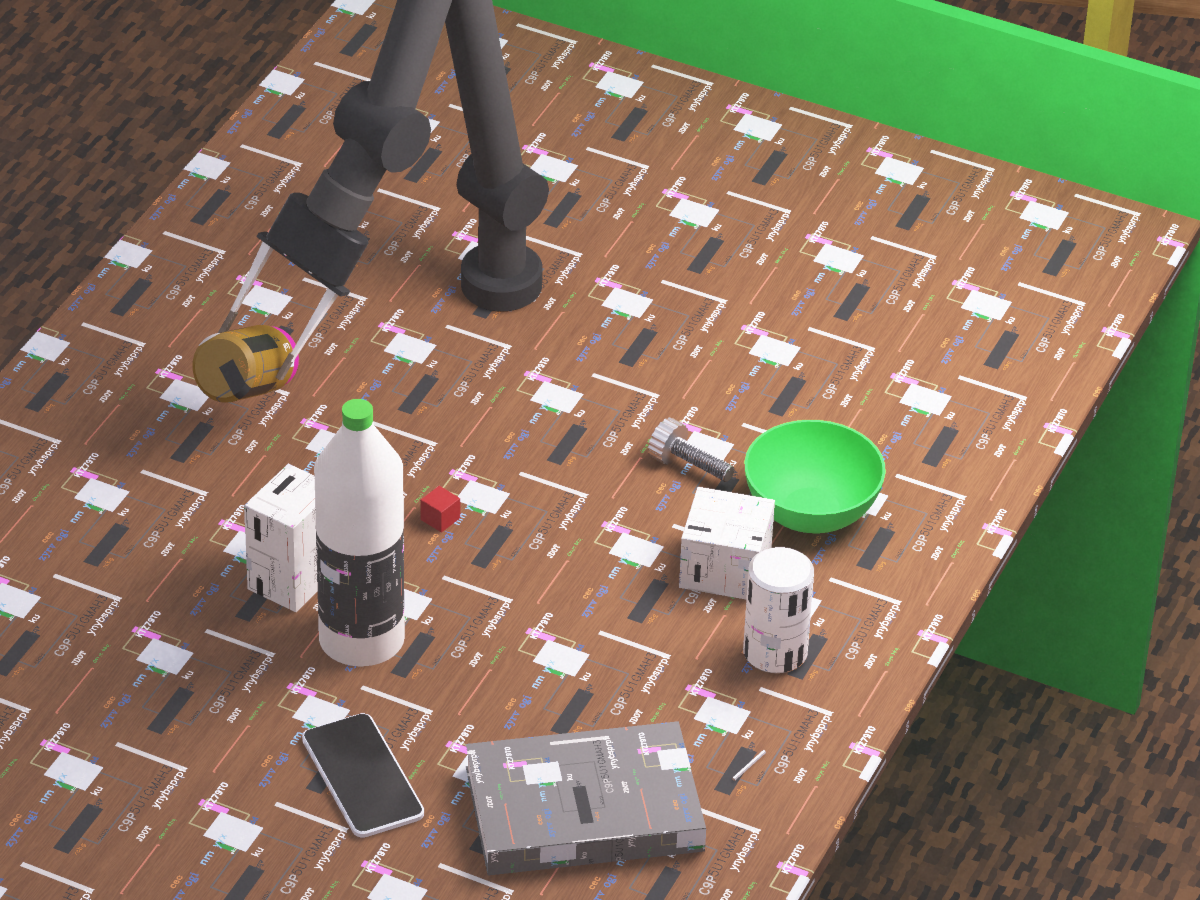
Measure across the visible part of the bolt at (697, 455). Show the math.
True size ≈ 9.8 cm
Edges: (653, 433), (733, 473)
Apparent size = √((733 - 653)² + (473 - 433)²) = 89 px
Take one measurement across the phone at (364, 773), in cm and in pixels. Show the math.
True size ≈ 7.6 cm
Edges: (331, 793), (394, 757)
Apparent size = √((394 - 331)² + (793 - 757)²) = 73 px
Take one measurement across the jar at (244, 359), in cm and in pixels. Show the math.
True size ≈ 7.2 cm
Edges: (237, 329), (253, 396)
Apparent size = √((253 - 237)² + (396 - 329)²) = 69 px
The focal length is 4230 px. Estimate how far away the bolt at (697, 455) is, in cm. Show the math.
Distance from the camera = focal length · true size / apparent size = 4230 · 9.8 / 89 = 465.8 cm
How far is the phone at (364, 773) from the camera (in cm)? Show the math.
Distance from the camera = focal length · true size / apparent size = 4230 · 7.6 / 73 = 440.4 cm
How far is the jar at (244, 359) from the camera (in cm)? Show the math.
Distance from the camera = focal length · true size / apparent size = 4230 · 7.2 / 69 = 441.4 cm
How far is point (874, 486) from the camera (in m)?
4.477
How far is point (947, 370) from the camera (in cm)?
467.3
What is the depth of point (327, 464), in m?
4.159
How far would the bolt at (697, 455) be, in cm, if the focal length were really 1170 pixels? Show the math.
Distance from the camera = focal length · true size / apparent size = 1170 · 9.8 / 89 = 128.8 cm
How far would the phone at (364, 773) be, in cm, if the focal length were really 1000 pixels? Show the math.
Distance from the camera = focal length · true size / apparent size = 1000 · 7.6 / 73 = 104.1 cm
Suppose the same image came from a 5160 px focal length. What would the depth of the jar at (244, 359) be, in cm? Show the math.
Distance from the camera = focal length · true size / apparent size = 5160 · 7.2 / 69 = 538.4 cm
